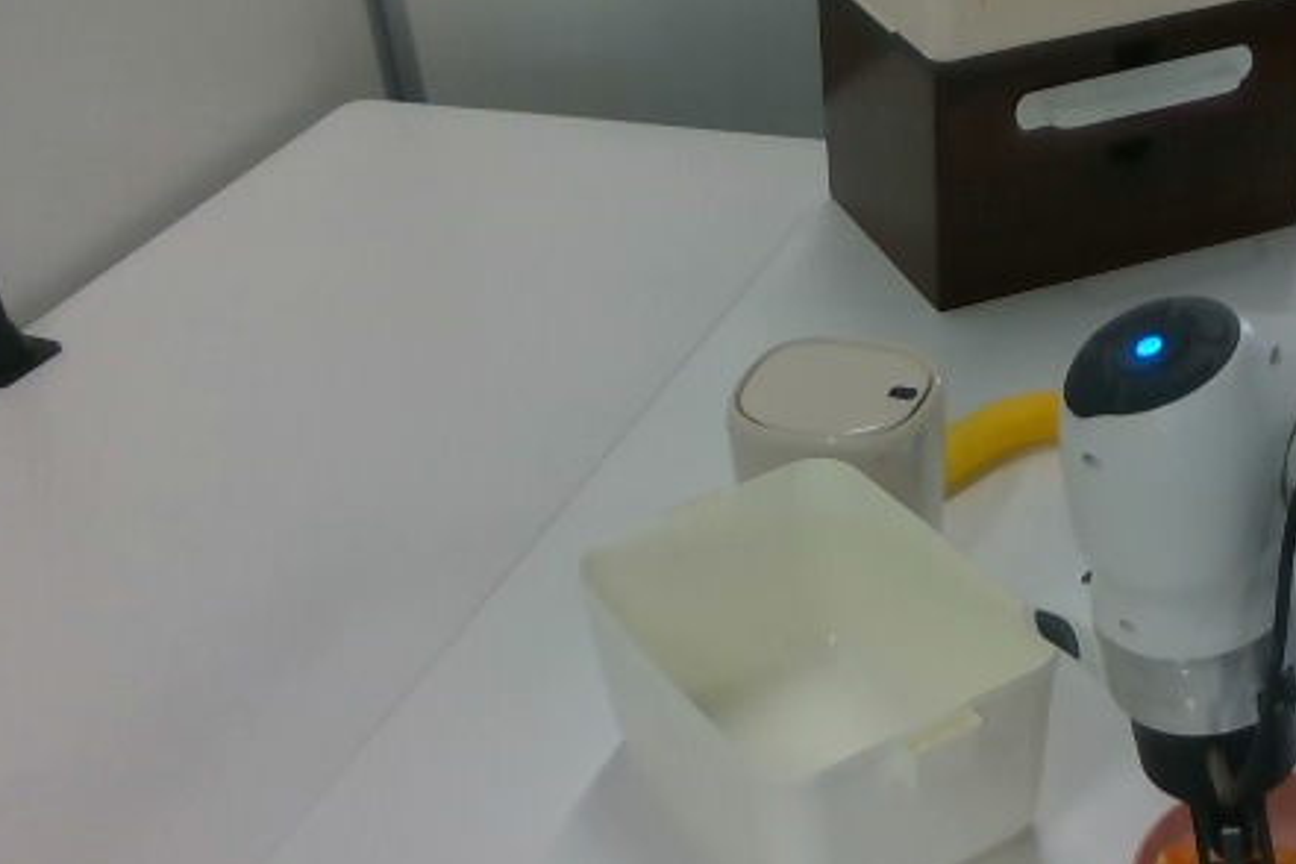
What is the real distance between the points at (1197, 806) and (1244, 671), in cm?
9.3
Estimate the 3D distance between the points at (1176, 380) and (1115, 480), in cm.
4.6
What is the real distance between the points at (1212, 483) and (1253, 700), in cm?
12.1
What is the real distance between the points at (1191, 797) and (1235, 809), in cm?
2.0
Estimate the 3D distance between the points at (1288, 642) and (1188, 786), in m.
0.089
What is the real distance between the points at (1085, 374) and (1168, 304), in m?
0.044
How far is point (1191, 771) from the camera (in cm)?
79.3
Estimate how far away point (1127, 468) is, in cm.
68.1
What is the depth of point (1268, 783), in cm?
80.1
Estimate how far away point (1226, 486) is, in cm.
68.5
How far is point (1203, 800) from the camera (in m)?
0.805
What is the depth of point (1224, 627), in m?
0.729
